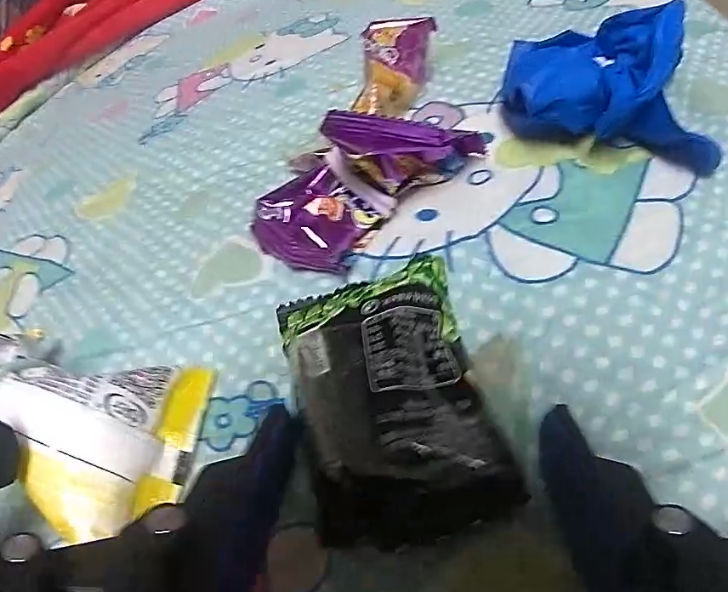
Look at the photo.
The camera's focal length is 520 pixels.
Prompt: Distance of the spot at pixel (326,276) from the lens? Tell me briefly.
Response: 16.3 cm or so.

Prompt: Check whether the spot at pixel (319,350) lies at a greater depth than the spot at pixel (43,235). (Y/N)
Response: N.

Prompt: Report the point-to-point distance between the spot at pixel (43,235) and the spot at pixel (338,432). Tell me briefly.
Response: Just about 21.6 cm.

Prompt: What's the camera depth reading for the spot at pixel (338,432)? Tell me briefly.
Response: 10.9 cm from the camera.

